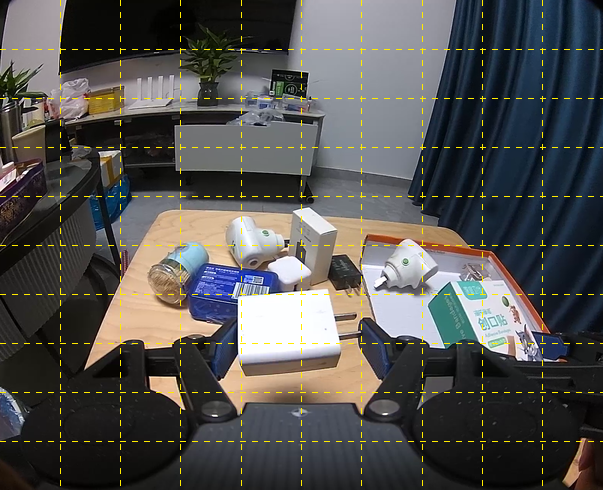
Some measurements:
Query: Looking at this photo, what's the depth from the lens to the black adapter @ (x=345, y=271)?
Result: Approximately 33.5 centimetres.
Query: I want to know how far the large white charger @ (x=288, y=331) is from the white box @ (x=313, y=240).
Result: Approximately 18.3 centimetres.
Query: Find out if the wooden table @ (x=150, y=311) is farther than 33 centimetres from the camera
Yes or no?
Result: No.
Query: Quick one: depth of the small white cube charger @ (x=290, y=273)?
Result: Approximately 30.7 centimetres.
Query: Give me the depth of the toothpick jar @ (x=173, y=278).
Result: Approximately 25.8 centimetres.
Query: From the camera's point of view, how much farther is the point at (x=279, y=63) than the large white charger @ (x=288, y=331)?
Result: Approximately 113.5 centimetres.
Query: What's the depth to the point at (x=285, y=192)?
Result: Approximately 143.5 centimetres.
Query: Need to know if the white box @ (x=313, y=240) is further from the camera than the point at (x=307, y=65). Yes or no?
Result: No.
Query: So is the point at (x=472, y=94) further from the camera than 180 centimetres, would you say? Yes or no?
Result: No.
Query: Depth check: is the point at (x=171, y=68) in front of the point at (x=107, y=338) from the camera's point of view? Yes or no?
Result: No.
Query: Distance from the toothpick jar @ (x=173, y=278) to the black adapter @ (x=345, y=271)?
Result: Approximately 19.3 centimetres.
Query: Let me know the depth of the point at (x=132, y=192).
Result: Approximately 124.4 centimetres.
